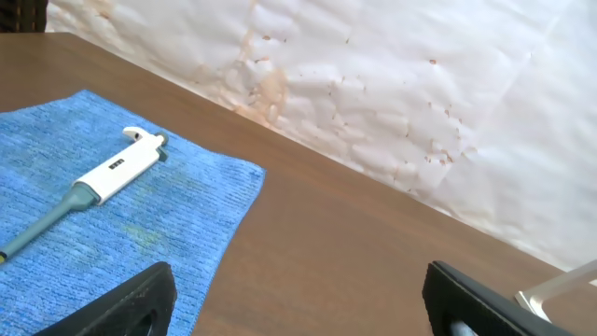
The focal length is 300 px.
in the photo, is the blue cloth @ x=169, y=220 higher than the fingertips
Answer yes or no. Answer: yes
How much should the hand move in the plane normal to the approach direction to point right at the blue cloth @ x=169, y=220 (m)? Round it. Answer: 0.14 left, 0.11 down
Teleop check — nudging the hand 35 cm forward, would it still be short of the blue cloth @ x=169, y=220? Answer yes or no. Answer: no
